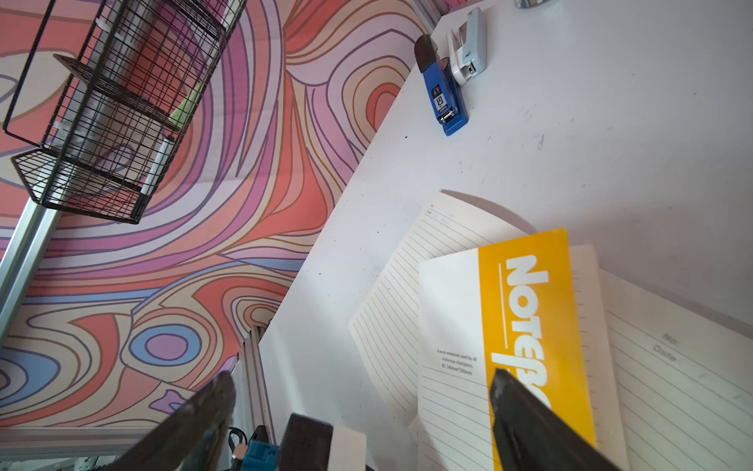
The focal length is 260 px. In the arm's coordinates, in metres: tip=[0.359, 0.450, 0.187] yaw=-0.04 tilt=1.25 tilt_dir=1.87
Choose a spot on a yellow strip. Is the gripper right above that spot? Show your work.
Yellow strip: pixel (530, 310)
Going straight down, the gripper lands at: (528, 418)
Error right in the image: about 0.031 m
Error up in the image: about 0.058 m
Image right, in the arm's axes = (cos(yaw), sin(yaw)) = (cos(-0.04), sin(-0.04)) = (0.999, -0.040)
Image up, in the arm's axes = (-sin(yaw), cos(yaw)) = (0.040, 0.999)
Move = error right * image right + error up * image up = 0.031 * (0.999, -0.040) + 0.058 * (0.040, 0.999) = (0.033, 0.057) m
Target = tip + move = (0.359, 0.450) + (0.033, 0.057) = (0.392, 0.507) m
Distance to move = sqrt(0.033^2 + 0.057^2) = 0.066 m
Lined up (within 0.02 m)? 0.066 >= 0.02, so no
